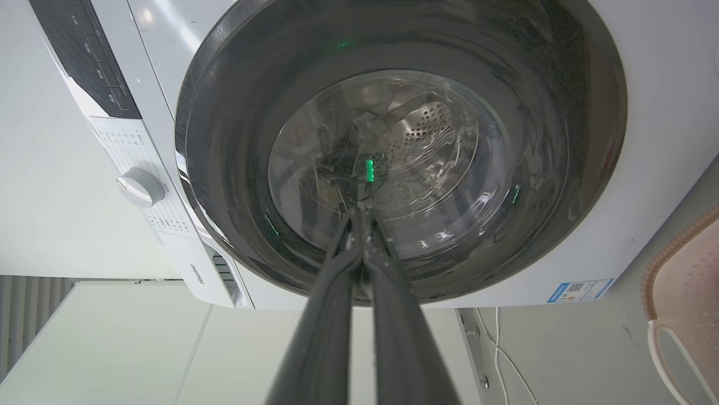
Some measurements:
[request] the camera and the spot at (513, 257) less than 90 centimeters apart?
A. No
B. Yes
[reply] B. Yes
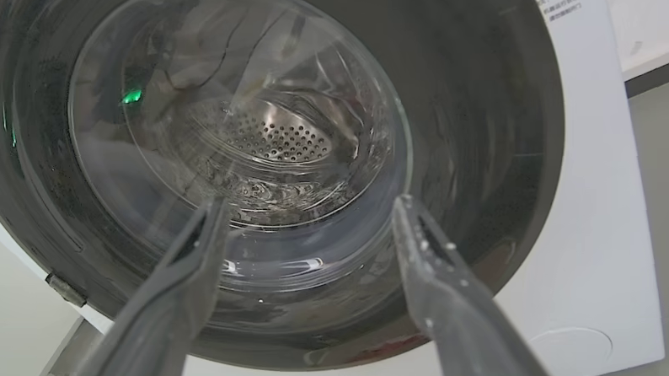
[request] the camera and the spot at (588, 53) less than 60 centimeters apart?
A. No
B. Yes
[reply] B. Yes
